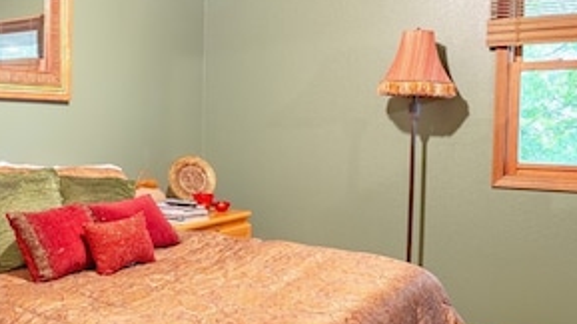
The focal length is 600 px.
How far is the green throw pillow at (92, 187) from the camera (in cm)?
288.9
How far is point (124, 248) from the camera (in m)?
2.393
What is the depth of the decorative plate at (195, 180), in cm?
404.3
